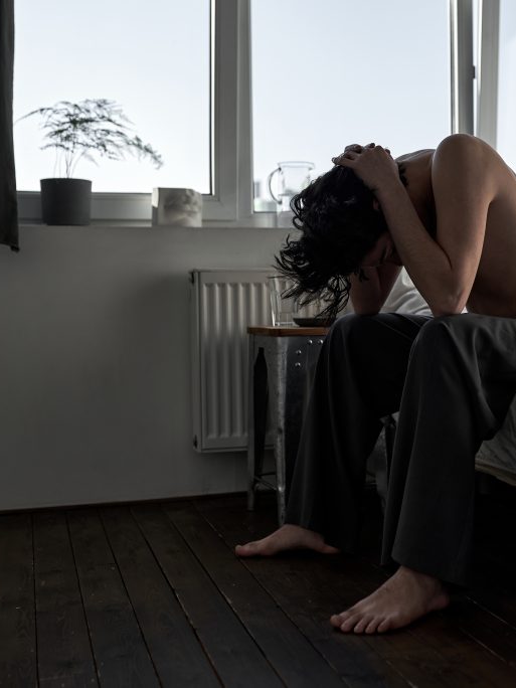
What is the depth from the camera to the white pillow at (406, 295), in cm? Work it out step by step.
Edges: (381, 310), (430, 310)
Physical span across the view ≈ 13.7 cm
Span in the image = 430 - 381 = 49 px
Focal length ≈ 920 px
Distance from the camera = focal length · physical span / span in the image = 920 · 13.7 / 49 = 257.2 cm
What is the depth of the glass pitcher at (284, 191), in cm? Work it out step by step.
Edges: (312, 163), (275, 214)
Physical span across the view ≈ 18.6 cm
Span in the image = √((312 - 275)² + (214 - 163)²) = 63 px
Distance from the camera = focal length · physical span / span in the image = 920 · 18.6 / 63 = 271.6 cm
